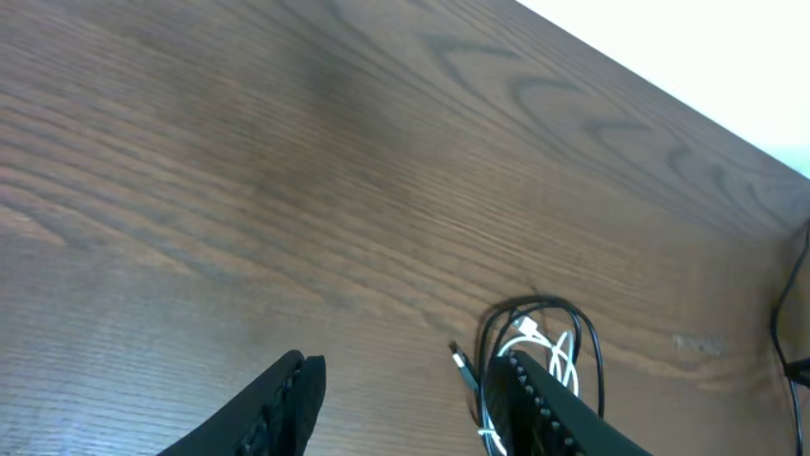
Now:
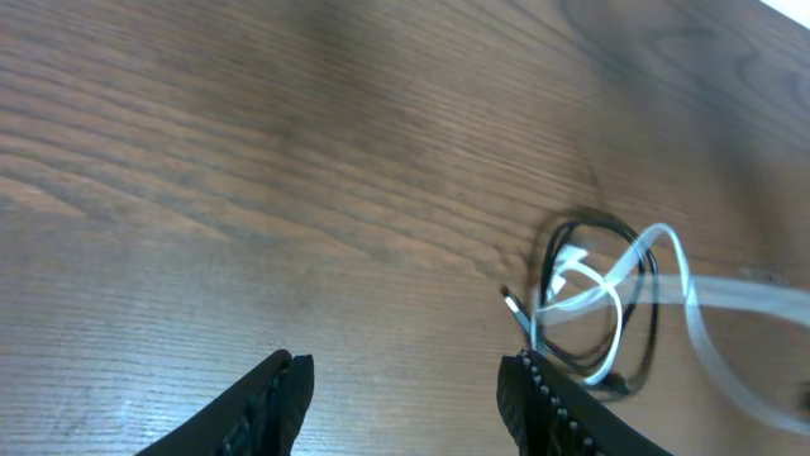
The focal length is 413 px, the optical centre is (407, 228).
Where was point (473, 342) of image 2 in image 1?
[418, 390]
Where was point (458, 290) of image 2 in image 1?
[406, 339]
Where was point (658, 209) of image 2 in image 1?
[599, 278]
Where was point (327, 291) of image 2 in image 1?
[282, 331]
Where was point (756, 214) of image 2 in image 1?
[689, 288]
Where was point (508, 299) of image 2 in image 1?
[455, 355]
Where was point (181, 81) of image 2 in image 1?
[172, 133]
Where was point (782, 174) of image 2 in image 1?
[712, 254]
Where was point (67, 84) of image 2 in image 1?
[70, 128]
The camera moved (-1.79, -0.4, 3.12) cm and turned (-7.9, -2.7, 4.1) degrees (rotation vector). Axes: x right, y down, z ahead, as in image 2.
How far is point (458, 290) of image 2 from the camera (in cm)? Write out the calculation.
Match in image 1: (406, 339)
Lens distortion: small
Without the rotation = (406, 339) rotated by (7.9, 2.7, -4.1) degrees = (431, 279)
Shift in x = 431 - 458 = -27 px
Pixels from centre = 431 - 407 = 24 px
Depth = (focal length × move right - pixels from centre × move ahead) / shift = (413 × (-1.79) - 24 × 3.12) / (-27) = (-739.27 - 74.88) / (-27) = -814.15 / (-27) = 30.2 cm
